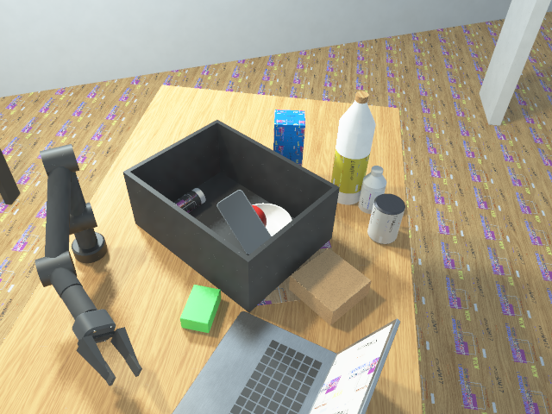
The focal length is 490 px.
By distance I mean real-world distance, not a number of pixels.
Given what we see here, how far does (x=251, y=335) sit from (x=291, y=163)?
16.19 inches

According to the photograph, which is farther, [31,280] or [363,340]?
[31,280]

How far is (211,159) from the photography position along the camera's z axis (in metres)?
1.34

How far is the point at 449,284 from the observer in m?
2.16

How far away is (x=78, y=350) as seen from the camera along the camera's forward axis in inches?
33.79

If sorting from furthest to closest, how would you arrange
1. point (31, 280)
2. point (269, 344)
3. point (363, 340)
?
point (31, 280)
point (269, 344)
point (363, 340)

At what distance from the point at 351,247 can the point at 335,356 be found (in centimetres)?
31.0

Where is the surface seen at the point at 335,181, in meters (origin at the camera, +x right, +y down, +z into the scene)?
(0.156, -0.067, 1.293)

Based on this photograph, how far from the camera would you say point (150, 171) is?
1184 mm

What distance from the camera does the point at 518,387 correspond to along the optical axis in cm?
181.8

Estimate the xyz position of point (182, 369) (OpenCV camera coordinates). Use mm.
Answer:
(-184, 319, 963)

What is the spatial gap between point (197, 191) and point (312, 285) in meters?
0.41

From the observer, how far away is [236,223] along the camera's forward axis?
1.12 meters

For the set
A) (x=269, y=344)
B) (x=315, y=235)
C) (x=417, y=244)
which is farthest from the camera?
(x=417, y=244)

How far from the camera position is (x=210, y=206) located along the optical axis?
51.06 inches

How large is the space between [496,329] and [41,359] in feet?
5.63

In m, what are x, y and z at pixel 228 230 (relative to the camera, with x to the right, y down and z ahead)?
(-0.118, 0.060, 1.235)

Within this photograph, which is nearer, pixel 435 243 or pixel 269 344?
pixel 269 344

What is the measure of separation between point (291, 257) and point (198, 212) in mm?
316

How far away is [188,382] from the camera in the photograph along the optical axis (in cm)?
94.4

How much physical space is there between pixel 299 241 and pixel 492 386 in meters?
1.21

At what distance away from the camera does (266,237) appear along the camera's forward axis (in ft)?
3.63
